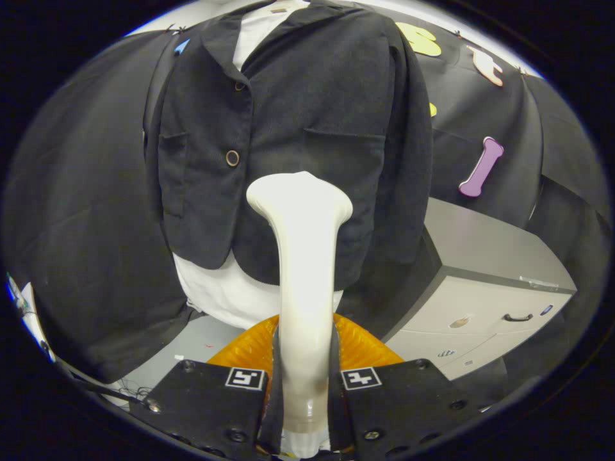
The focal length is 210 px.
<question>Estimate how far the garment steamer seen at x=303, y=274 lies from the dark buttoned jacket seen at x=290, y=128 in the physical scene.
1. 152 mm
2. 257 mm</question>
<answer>1</answer>
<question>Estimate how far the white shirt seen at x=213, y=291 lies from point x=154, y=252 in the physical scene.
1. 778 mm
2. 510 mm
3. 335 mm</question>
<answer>1</answer>
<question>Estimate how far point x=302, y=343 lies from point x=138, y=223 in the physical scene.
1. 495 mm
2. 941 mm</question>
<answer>2</answer>
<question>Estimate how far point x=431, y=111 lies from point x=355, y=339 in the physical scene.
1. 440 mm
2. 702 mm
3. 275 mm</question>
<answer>2</answer>
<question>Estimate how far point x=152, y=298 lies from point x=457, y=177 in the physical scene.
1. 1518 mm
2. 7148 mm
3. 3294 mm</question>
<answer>1</answer>
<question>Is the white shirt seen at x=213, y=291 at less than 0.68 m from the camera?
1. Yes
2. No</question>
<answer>1</answer>
